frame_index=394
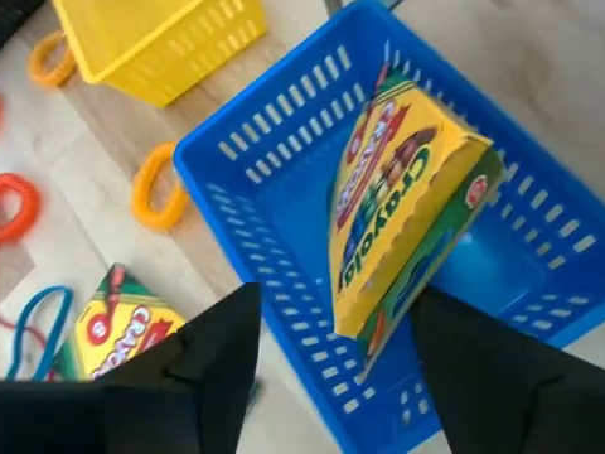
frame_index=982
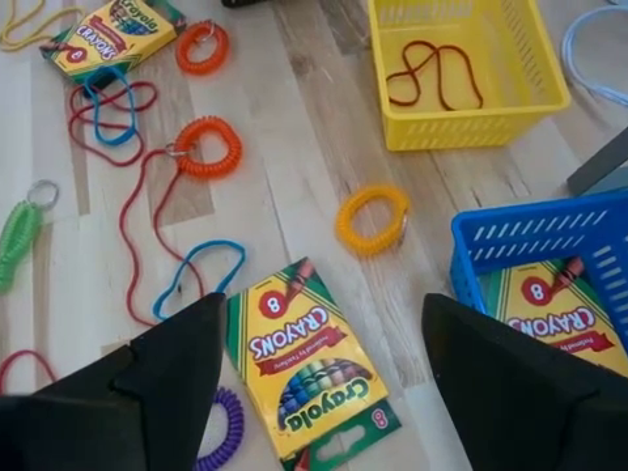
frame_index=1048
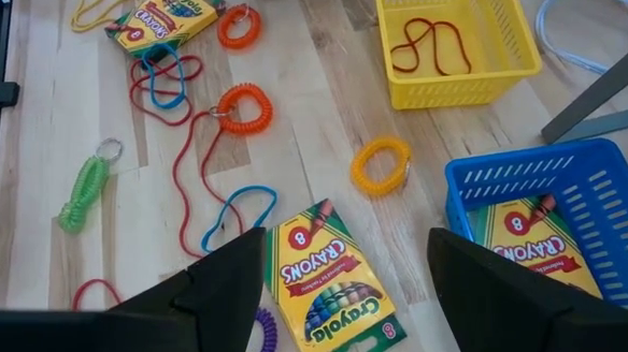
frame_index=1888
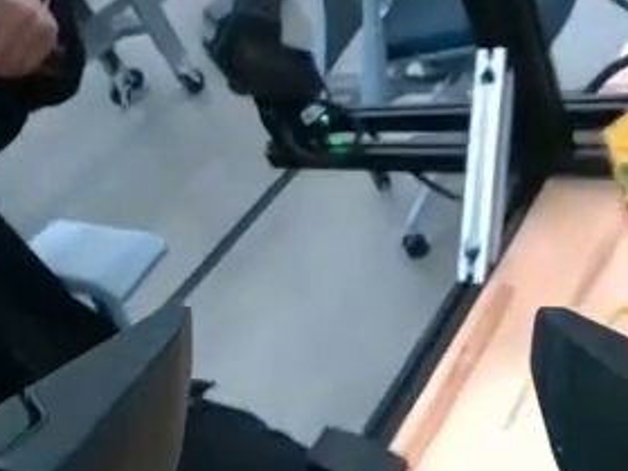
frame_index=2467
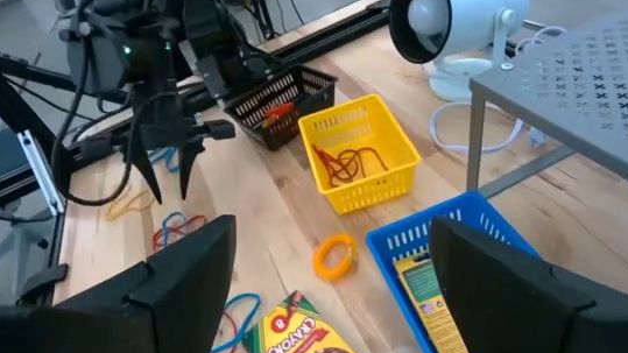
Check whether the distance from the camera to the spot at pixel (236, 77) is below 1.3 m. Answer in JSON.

{"value": true}

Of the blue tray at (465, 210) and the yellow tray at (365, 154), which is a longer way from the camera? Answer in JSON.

{"value": "yellow tray"}

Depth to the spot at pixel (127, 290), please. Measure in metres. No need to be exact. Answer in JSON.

{"value_m": 0.06}

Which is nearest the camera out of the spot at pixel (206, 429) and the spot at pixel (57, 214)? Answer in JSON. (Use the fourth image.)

{"value": "spot at pixel (206, 429)"}

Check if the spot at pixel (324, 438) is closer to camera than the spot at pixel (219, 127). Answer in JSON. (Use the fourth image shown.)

{"value": true}

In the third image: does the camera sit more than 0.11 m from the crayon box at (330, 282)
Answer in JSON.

{"value": true}

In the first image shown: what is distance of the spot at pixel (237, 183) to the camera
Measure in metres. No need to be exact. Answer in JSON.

{"value_m": 0.21}

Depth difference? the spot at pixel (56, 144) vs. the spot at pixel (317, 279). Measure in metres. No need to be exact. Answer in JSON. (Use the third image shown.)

{"value_m": 0.08}

